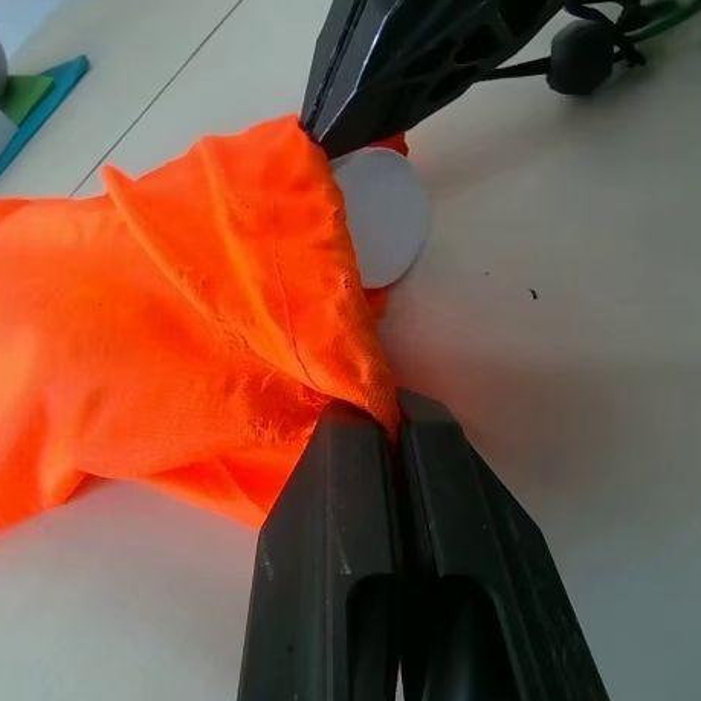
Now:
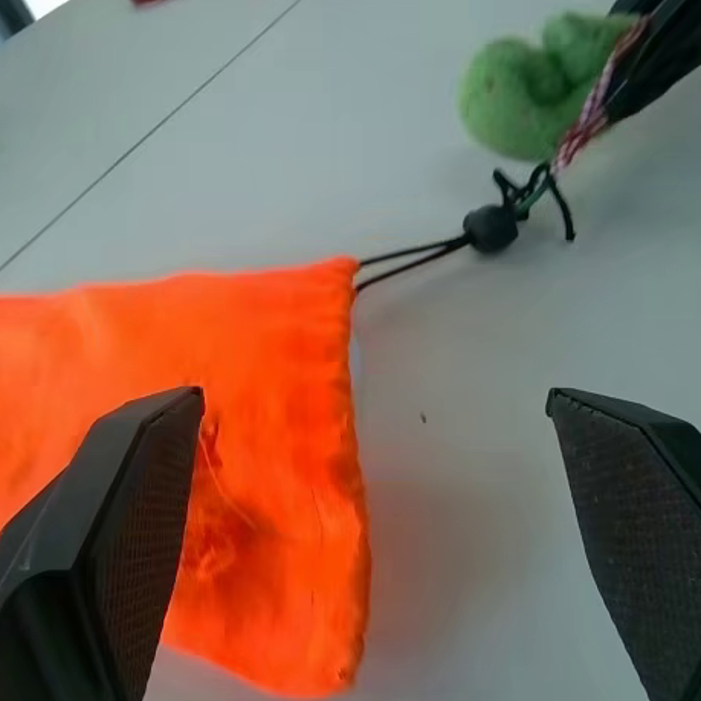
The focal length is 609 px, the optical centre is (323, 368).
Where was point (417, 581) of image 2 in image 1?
hidden
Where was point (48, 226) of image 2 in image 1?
[133, 125]
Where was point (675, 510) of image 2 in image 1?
on the gripper
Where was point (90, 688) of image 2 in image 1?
on the gripper
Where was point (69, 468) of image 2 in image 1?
on the gripper
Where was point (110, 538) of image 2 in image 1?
on the gripper
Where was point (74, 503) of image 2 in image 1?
on the gripper
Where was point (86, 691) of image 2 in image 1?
on the gripper
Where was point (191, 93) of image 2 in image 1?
out of view
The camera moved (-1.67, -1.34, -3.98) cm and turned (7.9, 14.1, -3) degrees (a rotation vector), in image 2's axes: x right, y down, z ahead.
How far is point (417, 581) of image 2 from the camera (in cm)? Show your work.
Same point in image 1: hidden, so can't triangulate
Depth by eye ≈ 14.1 cm
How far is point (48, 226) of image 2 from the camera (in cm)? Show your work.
Same point in image 1: (133, 125)
Lens distortion: small
Corrected for the turn = (133, 125) rotated by (-7.9, -14.1, 3) degrees = (-22, 183)
Shift in x = -22 - 48 = -70 px
Pixels from centre = -22 - 323 = -345 px
Depth = (focal length * move right - pixels from centre * move ahead) / shift = (609 * (-1.67) - (-345) * (-3.98)) / (-70) = (-1017.03 - 1373.1) / (-70) = -2390.13 / (-70) = 34.1 cm
